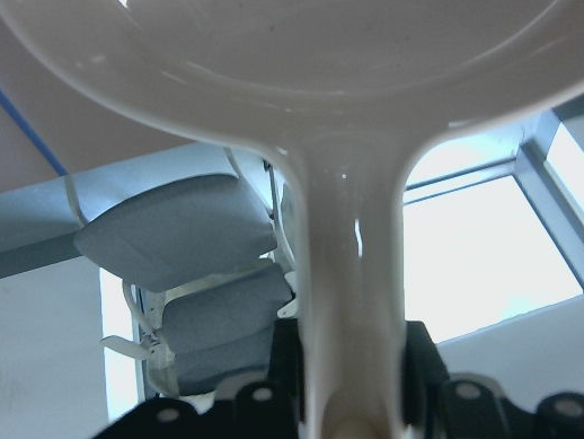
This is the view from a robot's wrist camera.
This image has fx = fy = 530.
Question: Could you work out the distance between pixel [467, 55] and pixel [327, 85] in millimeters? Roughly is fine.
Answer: About 52 mm

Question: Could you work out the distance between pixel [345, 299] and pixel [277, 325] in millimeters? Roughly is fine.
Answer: About 22 mm

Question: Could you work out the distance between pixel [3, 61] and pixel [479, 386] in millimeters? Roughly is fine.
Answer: About 503 mm

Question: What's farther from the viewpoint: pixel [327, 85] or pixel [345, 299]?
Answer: Pixel [327, 85]

